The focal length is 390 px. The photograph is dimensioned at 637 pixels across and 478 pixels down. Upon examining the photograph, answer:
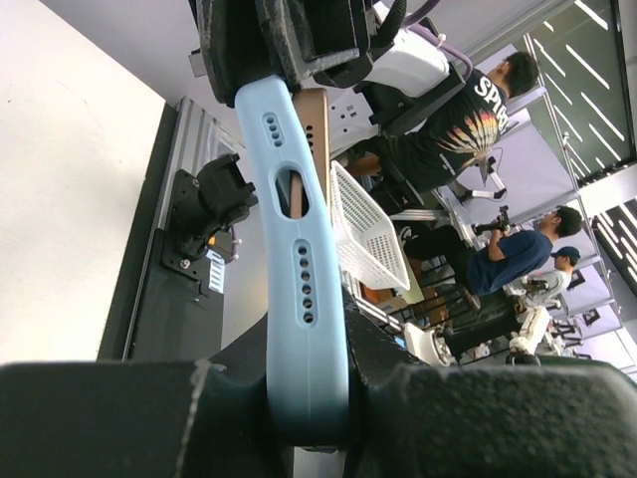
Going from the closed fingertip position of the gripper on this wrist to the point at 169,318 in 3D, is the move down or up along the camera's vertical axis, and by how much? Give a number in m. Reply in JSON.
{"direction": "down", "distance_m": 0.079}

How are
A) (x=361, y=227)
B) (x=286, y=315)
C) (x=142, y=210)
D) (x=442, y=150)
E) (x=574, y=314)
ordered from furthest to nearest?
(x=574, y=314), (x=442, y=150), (x=361, y=227), (x=142, y=210), (x=286, y=315)

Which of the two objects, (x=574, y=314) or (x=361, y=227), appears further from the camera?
(x=574, y=314)

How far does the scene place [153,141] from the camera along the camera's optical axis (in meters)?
0.651

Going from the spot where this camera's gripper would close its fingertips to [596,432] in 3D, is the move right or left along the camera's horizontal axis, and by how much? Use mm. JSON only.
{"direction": "right", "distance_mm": 23}

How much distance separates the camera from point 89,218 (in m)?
0.486

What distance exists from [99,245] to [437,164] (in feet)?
5.677

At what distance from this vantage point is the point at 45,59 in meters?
0.537

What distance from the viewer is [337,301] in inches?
2.74

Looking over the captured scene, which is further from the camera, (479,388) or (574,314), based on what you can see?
(574,314)

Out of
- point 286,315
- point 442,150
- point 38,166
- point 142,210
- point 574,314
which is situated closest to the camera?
point 286,315

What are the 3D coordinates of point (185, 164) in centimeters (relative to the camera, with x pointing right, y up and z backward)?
(-23.9, 14.2, -68.7)

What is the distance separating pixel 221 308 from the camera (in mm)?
599

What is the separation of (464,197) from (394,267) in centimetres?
322.8

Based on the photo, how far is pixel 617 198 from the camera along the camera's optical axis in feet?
14.496

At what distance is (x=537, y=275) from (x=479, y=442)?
4.528m

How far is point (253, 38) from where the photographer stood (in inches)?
3.69

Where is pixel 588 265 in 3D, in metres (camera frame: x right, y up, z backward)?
(3.074, -0.230, -4.437)

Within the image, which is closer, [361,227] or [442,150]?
[361,227]

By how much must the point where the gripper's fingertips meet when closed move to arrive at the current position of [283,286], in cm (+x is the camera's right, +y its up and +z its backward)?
(-0.5, 1.0, 8.1)

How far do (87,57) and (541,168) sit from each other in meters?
4.149

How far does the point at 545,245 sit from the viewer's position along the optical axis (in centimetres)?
274.3

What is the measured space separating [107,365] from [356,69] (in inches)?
11.40

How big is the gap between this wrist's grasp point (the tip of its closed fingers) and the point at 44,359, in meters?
0.362

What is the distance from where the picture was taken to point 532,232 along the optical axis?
2810 mm

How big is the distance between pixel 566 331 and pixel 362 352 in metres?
5.210

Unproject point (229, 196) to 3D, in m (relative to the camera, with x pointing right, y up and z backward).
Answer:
(-0.124, 0.066, -0.529)
